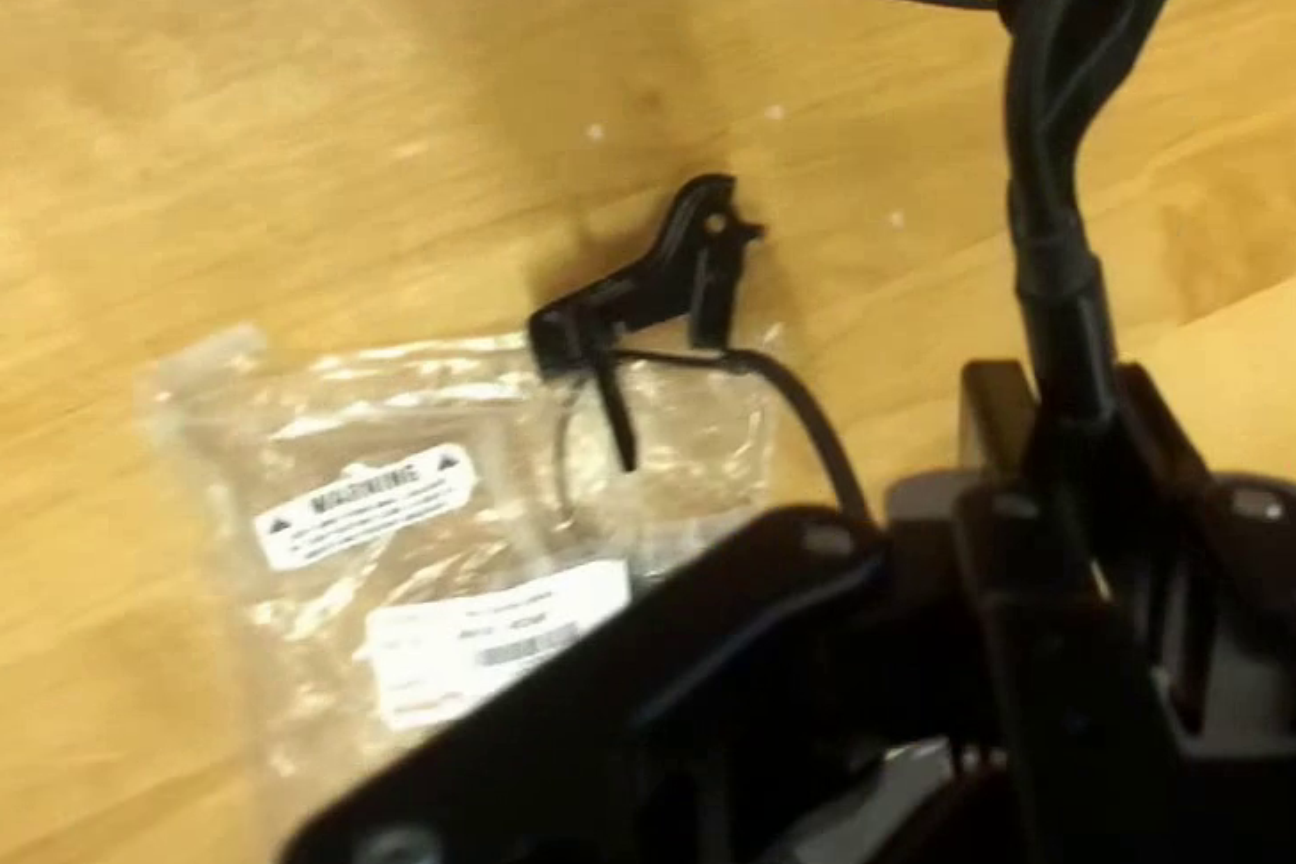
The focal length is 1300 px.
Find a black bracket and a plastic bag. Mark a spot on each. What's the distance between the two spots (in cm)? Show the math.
Black bracket: pixel (681, 280), depth ≈ 52.7 cm
Plastic bag: pixel (436, 525), depth ≈ 53.5 cm
Difference across the image ≈ 14.3 cm
Depth difference = 53.5 - 52.7 = 0.8 cm
Total distance = √(difference across the image² + depth difference²) = √(14.3² + 0.8²) = 14.3 cm
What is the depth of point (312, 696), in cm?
54.3
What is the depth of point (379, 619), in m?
0.539
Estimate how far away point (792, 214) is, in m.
0.550
